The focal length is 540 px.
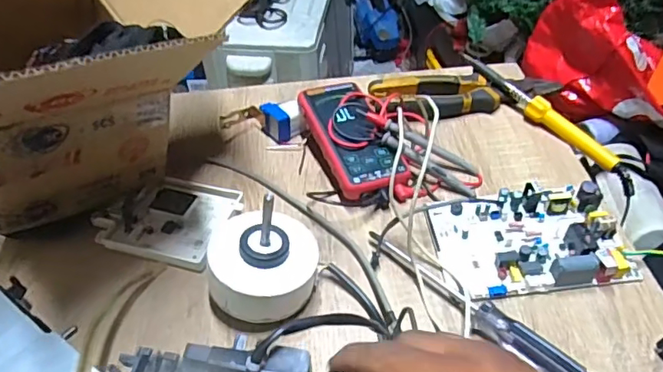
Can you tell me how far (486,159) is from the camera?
23.01 inches

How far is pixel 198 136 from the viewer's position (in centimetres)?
63.0

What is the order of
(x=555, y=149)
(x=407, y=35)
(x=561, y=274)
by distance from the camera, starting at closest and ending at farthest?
(x=561, y=274)
(x=555, y=149)
(x=407, y=35)

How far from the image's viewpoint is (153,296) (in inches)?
18.99

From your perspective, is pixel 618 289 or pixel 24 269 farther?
pixel 24 269

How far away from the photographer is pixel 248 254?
43.2cm

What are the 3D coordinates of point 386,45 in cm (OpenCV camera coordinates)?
(19.7, -49.9, 189.8)

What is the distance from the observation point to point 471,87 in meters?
0.642

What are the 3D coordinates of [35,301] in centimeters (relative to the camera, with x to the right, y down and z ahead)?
(-26.1, 10.2, 48.4)

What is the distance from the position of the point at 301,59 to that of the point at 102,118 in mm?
751

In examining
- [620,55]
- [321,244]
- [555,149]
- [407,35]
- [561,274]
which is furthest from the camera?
[407,35]

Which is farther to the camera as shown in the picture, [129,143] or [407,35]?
[407,35]

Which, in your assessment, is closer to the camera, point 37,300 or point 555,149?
point 37,300

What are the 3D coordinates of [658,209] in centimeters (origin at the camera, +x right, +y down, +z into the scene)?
(52.5, 3.7, 83.8)

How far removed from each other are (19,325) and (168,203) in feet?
0.567

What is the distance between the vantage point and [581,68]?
3.272 ft

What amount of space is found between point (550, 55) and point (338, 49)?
2.079 feet

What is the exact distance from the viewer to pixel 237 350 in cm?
33.5

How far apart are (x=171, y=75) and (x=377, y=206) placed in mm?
230

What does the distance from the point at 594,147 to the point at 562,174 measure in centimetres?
5.6

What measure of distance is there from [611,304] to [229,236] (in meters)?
0.331

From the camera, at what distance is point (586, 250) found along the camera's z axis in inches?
18.05

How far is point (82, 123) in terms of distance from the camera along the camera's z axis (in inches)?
17.21
